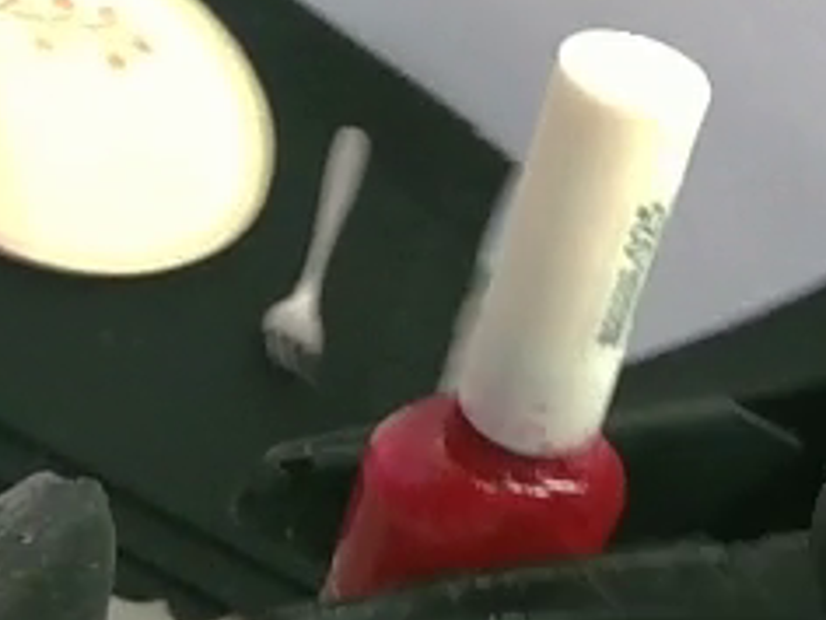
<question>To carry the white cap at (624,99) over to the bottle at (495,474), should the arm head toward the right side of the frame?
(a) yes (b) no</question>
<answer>(b)</answer>
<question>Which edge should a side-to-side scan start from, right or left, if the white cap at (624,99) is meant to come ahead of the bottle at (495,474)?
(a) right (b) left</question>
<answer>(a)</answer>
